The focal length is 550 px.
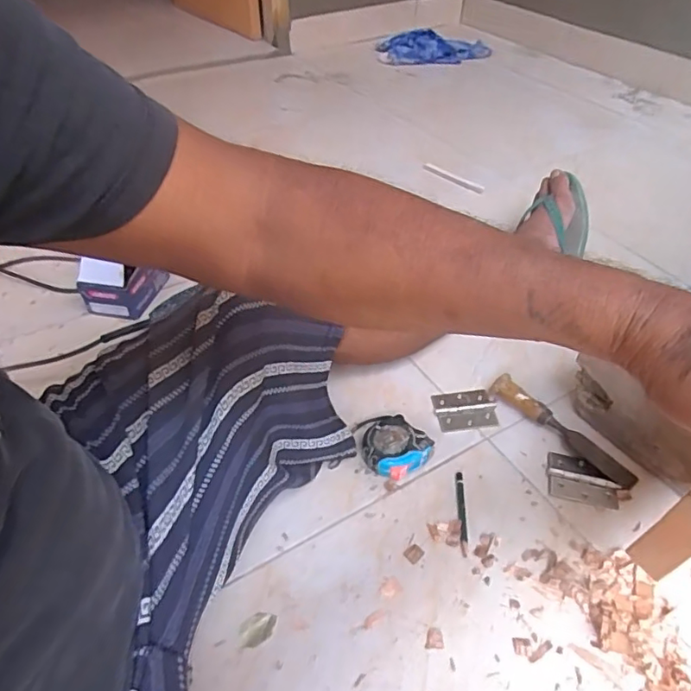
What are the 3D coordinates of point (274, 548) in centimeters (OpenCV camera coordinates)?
(-7.6, 21.7, 59.3)

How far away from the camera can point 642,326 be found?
0.28 meters

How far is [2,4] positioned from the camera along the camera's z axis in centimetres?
24.4

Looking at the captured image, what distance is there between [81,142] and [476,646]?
52.1 centimetres

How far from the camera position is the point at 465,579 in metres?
0.56

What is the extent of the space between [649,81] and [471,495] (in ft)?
4.80

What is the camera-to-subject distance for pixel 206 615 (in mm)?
542

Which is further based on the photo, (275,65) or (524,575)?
(275,65)

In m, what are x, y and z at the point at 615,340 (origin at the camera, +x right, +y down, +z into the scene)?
(0.140, -0.002, 0.287)

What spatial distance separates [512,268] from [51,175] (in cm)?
23.5

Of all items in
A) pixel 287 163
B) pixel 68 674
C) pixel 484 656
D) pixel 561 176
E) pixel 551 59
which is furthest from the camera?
pixel 551 59

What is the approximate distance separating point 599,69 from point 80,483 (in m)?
1.83

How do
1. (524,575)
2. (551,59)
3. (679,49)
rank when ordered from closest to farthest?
(524,575), (679,49), (551,59)

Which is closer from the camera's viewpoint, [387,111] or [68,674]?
[68,674]

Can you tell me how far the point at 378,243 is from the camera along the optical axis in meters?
0.32

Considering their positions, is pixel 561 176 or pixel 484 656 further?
pixel 561 176

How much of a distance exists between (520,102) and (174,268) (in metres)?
1.48

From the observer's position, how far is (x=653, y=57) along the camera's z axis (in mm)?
1495

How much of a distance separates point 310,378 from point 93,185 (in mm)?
391

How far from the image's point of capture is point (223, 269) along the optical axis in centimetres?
34.6

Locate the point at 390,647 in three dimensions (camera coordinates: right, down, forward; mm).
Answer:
(43, 284, 520)

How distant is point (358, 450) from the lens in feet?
2.16

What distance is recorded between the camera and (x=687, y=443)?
60.0 cm
